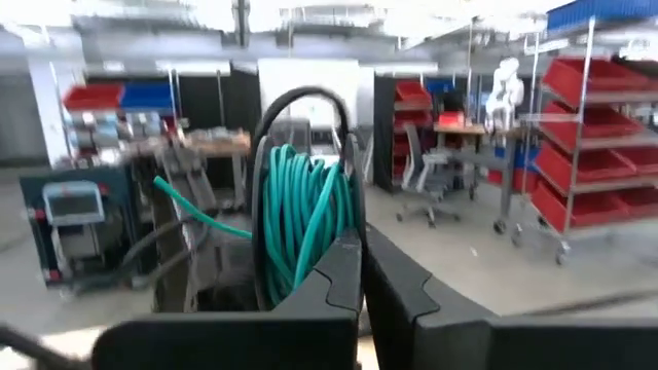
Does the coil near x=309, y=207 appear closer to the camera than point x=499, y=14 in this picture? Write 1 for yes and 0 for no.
1
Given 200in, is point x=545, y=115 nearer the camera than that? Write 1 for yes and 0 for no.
1
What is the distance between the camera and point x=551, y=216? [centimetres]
Relative to the camera, point x=551, y=216 sits at a depth of 266.8cm.
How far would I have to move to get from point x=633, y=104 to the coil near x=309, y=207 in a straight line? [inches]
Taking depth into account, point x=633, y=104 and the coil near x=309, y=207 are 135.0in apart.
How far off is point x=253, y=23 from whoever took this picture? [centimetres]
In camera coordinates, point x=253, y=23 has a depth of 480.1cm.
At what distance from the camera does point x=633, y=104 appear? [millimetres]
The distance from the camera to point x=633, y=104 is 2537mm.
